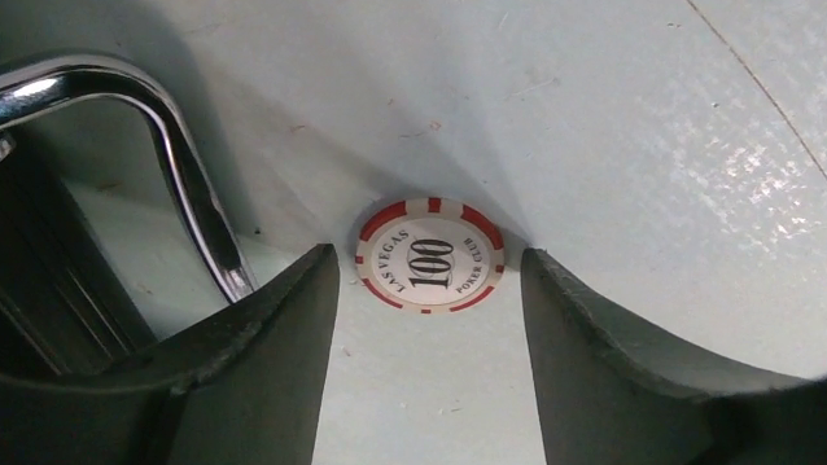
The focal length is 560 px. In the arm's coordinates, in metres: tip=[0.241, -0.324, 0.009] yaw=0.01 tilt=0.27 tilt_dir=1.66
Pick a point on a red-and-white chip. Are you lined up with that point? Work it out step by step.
Red-and-white chip: at (430, 249)
Spot straight below the gripper: (423, 257)
Offset right in the picture ~ 0.002 m
Offset up in the picture ~ 0.003 m
Picture right, in the arm's axes = (cos(yaw), sin(yaw)) = (cos(0.01), sin(0.01)) = (1.000, 0.010)
Picture up, in the arm's axes = (-sin(yaw), cos(yaw)) = (-0.010, 1.000)
Move = offset right * picture right + offset up * picture up = 0.002 * (1.000, 0.010) + 0.003 * (-0.010, 1.000) = (0.002, 0.003) m
New position = tip + move = (0.241, -0.324) + (0.002, 0.003) = (0.243, -0.321) m
Length of the move = sqrt(0.002**2 + 0.003**2) = 0.004 m
Lined up (within 0.02 m)? 0.004 < 0.02, so yes
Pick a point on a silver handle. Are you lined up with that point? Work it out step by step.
Silver handle: at (18, 93)
Spot straight below the gripper: (423, 257)
Offset right in the picture ~ -0.071 m
Offset up in the picture ~ 0.058 m
Picture right, in the arm's axes = (cos(yaw), sin(yaw)) = (cos(0.01), sin(0.01)) = (1.000, 0.010)
Picture up, in the arm's axes = (-sin(yaw), cos(yaw)) = (-0.010, 1.000)
Move = offset right * picture right + offset up * picture up = -0.071 * (1.000, 0.010) + 0.058 * (-0.010, 1.000) = (-0.072, 0.057) m
New position = tip + move = (0.241, -0.324) + (-0.072, 0.057) = (0.169, -0.267) m
Length of the move = sqrt((-0.072)**2 + 0.057**2) = 0.092 m
Lined up (within 0.02 m)? 0.092 >= 0.02, so no
